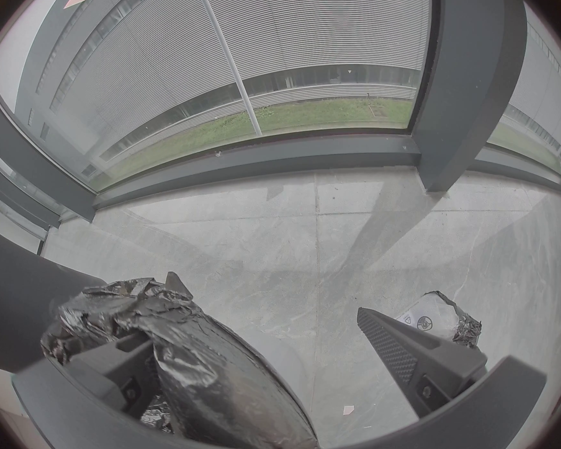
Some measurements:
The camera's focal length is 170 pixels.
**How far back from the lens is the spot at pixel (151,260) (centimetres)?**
The camera is 38.4 cm from the spot at pixel (151,260).

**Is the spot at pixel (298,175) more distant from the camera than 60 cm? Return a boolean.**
false

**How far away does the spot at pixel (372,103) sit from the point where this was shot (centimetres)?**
I'd say 28.9 cm.

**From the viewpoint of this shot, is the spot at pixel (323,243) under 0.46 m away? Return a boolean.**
true

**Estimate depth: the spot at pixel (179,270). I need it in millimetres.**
The spot at pixel (179,270) sits about 352 mm away.

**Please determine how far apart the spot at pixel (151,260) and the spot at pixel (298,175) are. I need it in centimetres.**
I'd say 45.4 cm.

